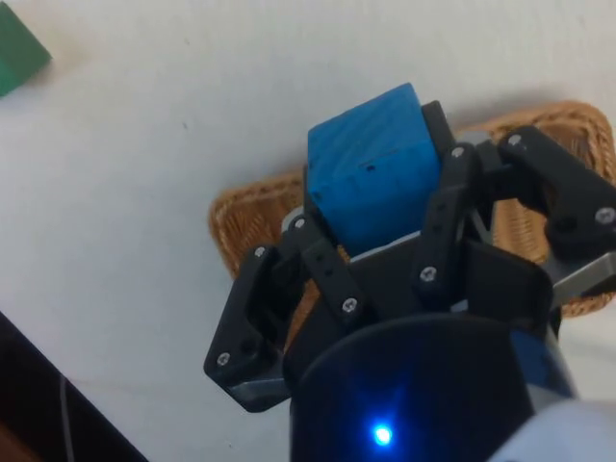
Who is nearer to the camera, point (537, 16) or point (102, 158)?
Point (537, 16).
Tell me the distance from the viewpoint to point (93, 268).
Around 57.5 centimetres.
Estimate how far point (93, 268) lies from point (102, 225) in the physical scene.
Around 5.7 centimetres.
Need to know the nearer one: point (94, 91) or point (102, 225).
Point (94, 91).
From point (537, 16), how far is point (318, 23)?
Around 15.0 centimetres.
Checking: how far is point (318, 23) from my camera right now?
Around 41.5 centimetres.
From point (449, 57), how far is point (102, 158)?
Around 29.1 centimetres.
